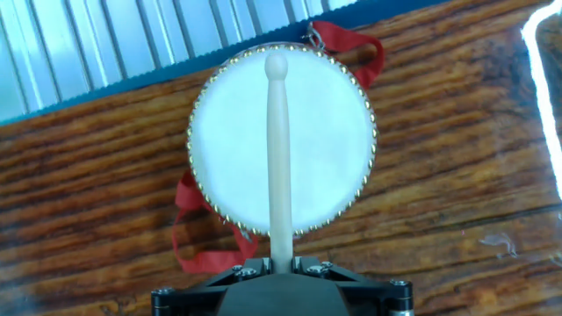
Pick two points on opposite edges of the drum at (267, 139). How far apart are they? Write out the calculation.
Physical size ≈ 16.1 cm
Opposite edges: (188, 139), (376, 139)
Apparent size = 376 - 188 = 188 px
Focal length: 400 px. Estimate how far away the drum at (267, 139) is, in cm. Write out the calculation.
Depth = focal length × physical size / apparent size = 400 × 16.1 / 188 = 34.3 cm
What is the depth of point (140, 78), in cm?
45.2
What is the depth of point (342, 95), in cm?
33.6
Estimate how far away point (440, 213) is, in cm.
45.4
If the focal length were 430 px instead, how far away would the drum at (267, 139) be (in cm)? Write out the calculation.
Depth = focal length × physical size / apparent size = 430 × 16.1 / 188 = 36.8 cm
